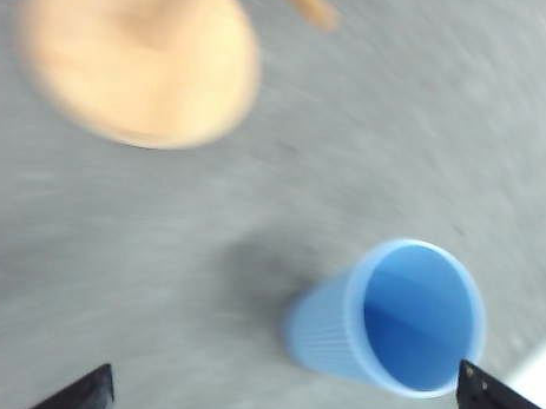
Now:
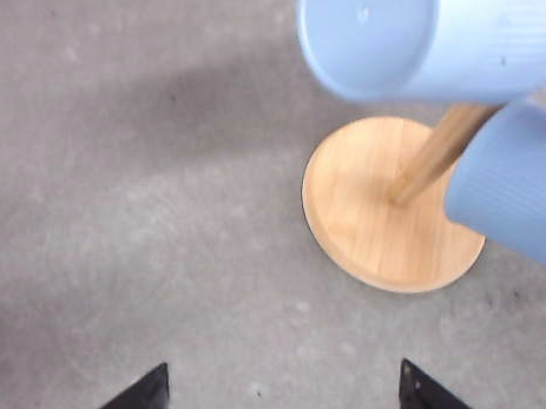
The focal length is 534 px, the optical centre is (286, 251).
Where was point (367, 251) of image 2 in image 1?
[112, 105]
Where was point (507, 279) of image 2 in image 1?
[279, 132]
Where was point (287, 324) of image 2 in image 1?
[16, 201]
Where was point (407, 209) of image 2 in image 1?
[159, 53]
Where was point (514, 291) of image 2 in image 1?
[287, 144]
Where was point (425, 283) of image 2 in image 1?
[187, 139]
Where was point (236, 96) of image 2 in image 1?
out of view
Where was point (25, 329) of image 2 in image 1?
out of view
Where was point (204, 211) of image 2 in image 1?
out of view
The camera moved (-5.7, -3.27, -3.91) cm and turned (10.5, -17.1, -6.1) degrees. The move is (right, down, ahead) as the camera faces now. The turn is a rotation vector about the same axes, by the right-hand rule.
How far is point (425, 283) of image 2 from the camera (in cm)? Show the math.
In image 1: (187, 139)
Lens distortion: small
Without the rotation = (187, 139) rotated by (-10.5, 17.1, 6.1) degrees = (355, 238)
Shift in x = 355 - 425 = -70 px
Pixels from centre = 355 - 286 = 69 px
Depth = (focal length × move right - pixels from centre × move ahead) / shift = (534 × (-5.7) - 69 × (-3.91)) / (-70) = (-3043.8 - (-269.79)) / (-70) = -2774.01 / (-70) = 39.6 cm
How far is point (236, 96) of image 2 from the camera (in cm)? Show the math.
In image 1: out of view, so can't triangulate
Depth ≈ 44.8 cm
